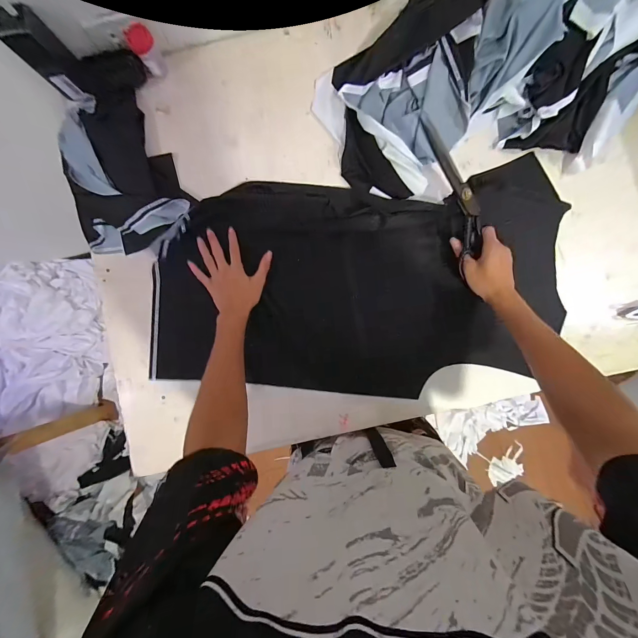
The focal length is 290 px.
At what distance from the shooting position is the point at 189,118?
0.589 m

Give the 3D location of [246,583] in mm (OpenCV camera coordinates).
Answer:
(-51, 185, 200)

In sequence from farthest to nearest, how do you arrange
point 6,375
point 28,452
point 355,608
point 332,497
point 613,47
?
point 6,375
point 28,452
point 613,47
point 332,497
point 355,608

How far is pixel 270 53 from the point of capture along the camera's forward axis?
0.598 metres

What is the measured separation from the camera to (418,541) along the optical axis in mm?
253

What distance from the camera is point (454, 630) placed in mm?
171

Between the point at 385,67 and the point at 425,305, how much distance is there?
458mm

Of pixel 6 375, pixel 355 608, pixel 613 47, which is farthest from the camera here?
pixel 6 375

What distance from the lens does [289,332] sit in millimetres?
535

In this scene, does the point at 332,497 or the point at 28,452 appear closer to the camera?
the point at 332,497

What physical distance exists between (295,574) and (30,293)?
72.55 inches

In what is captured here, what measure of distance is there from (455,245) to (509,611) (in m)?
0.467

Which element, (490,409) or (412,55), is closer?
(412,55)

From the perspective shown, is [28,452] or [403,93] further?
[28,452]

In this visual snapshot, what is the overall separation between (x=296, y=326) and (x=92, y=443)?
1.419 m

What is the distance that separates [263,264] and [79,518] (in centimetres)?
175.4

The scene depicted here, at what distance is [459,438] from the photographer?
129.2 centimetres

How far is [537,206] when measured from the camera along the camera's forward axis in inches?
21.15

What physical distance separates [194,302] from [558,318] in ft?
2.326

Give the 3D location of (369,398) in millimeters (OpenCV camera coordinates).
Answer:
(95, 149, 537)

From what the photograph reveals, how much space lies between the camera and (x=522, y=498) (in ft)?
0.952

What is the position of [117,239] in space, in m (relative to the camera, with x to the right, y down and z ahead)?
(-0.408, -0.162, 0.579)

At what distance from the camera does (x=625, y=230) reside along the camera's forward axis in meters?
0.555
